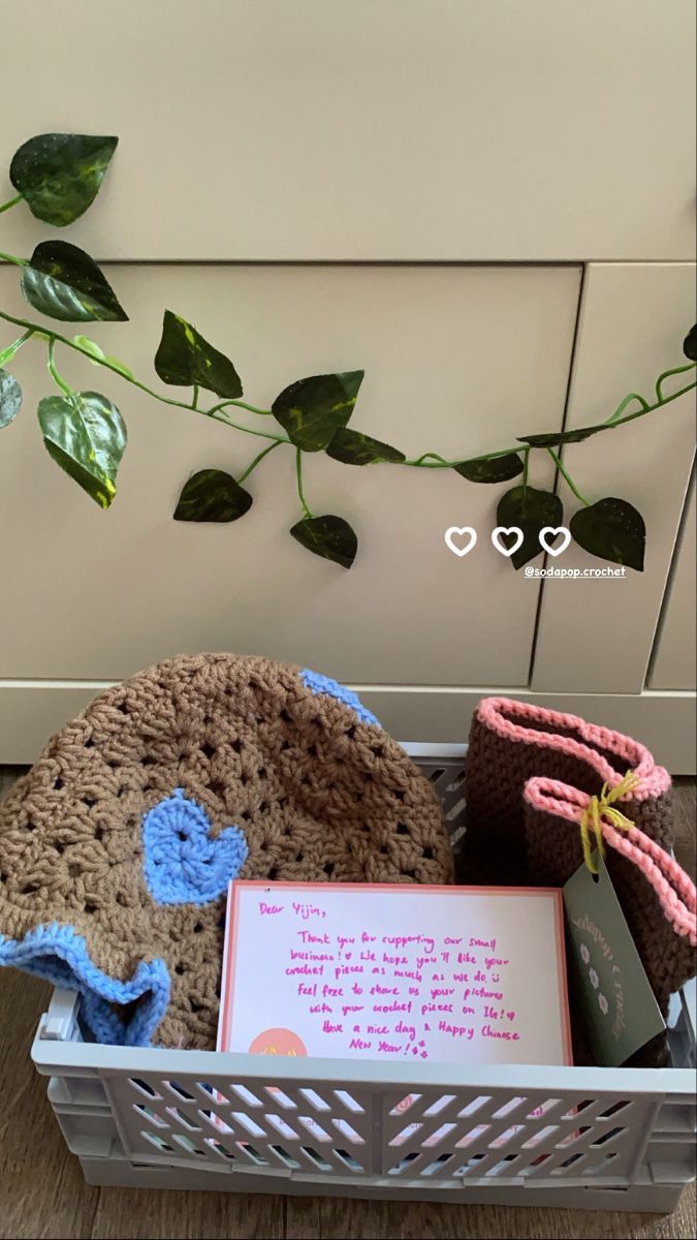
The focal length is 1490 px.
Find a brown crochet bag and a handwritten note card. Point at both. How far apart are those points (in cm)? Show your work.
Brown crochet bag: pixel (549, 756), depth ≈ 65.0 cm
Handwritten note card: pixel (394, 973), depth ≈ 65.5 cm
Offset in the image plane ≈ 11.7 cm
Depth offset = 65.5 − 65.0 = 0.5 cm
Straight-line distance = √(offset in the image plane² + depth offset²) = √(11.7² + 0.5²) = 11.7 cm
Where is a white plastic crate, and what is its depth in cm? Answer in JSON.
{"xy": [375, 1112], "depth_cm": 58.7}
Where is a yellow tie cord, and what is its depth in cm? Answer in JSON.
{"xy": [606, 812], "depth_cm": 60.8}
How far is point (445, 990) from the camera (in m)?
0.65
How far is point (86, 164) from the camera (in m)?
0.60
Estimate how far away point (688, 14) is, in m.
0.57
